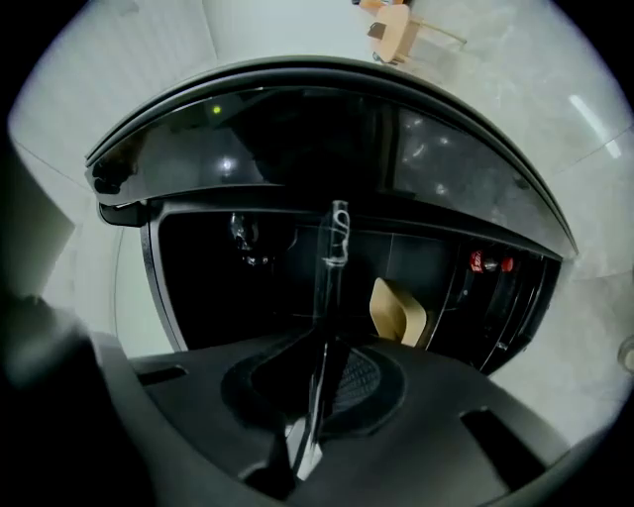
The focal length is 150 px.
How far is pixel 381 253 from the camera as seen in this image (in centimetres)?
40.2

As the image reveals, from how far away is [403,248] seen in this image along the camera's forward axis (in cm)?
39.5

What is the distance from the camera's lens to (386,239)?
0.394 m

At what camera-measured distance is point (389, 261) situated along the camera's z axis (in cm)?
40.5

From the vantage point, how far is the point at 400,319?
309mm

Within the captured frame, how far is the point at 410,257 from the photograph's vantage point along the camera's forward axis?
398 millimetres
